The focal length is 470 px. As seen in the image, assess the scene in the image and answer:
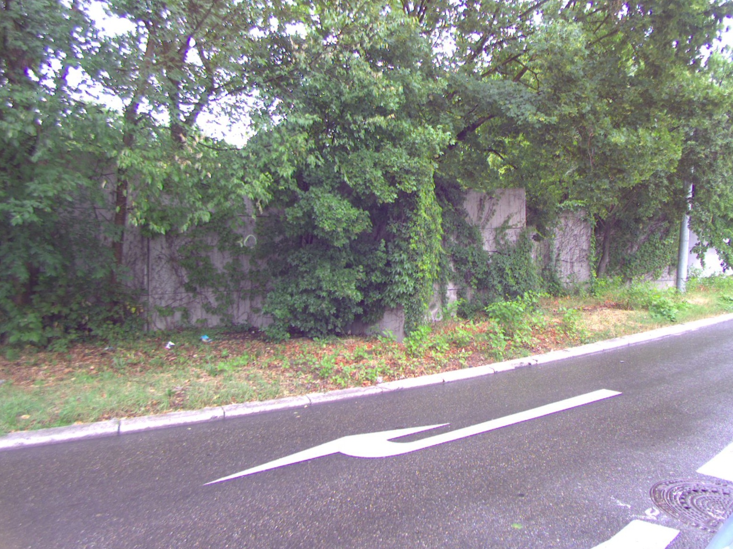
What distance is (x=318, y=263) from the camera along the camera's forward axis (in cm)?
780

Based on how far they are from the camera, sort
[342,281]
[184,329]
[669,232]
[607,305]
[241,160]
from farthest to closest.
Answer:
1. [669,232]
2. [607,305]
3. [184,329]
4. [342,281]
5. [241,160]

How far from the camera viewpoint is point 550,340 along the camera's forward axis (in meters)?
8.84

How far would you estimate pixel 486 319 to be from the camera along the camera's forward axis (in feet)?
32.0

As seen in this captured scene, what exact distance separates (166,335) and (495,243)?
25.8 feet

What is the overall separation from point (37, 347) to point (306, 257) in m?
4.22

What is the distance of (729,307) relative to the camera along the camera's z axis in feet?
47.8

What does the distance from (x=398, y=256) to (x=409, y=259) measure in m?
0.19

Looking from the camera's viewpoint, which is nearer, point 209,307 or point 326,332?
point 326,332

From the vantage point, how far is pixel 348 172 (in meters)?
6.91

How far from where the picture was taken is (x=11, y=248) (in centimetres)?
657

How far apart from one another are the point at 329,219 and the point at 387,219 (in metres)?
2.00

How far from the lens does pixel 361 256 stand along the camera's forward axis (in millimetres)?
8163

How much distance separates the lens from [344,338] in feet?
28.0

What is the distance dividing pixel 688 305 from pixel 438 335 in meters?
9.59

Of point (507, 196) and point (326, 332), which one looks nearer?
point (326, 332)

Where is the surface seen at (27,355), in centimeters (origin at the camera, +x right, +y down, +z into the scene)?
(-478, 110, 683)

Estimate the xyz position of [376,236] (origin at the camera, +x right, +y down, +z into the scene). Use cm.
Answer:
(20, -70, 901)

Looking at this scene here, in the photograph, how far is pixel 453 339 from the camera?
8.21 m

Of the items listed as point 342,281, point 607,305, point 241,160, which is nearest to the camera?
point 241,160

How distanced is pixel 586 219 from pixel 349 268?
10721mm

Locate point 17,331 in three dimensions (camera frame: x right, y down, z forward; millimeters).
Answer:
(-4915, 769, 6830)

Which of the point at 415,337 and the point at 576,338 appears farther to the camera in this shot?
the point at 576,338
